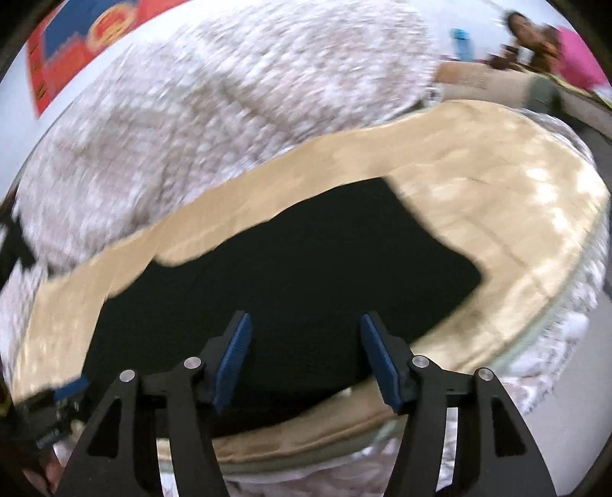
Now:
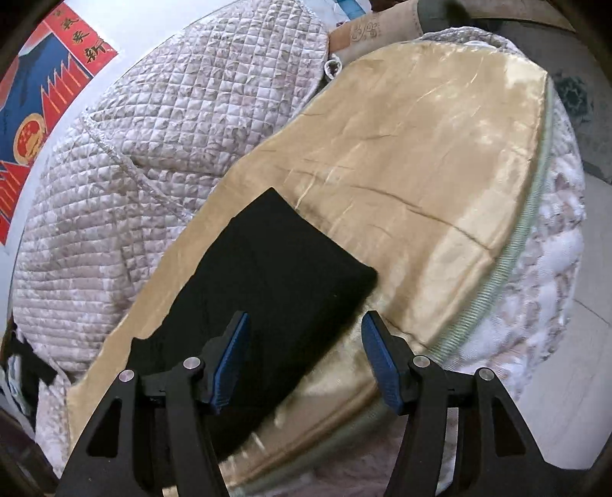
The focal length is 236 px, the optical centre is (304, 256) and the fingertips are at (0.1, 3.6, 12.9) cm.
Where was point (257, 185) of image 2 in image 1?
[348, 167]
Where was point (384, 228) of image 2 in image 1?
[481, 254]
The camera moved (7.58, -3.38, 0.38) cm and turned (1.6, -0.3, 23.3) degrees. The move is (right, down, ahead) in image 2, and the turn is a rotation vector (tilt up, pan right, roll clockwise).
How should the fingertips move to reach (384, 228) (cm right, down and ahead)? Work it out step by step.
In image 1: (481, 254)
Lens distortion: too large to triangulate
Estimated depth ≈ 13.9 cm
Right of the camera ≈ 4.9 cm
Down from the camera ≈ -1.8 cm
From the fingertips = (right, down, depth) − fingertips = (4.9, -1.8, 13.9) − (0.1, 3.6, 12.9) = (4.8, -5.4, 1.0) cm
Between the fingers? no
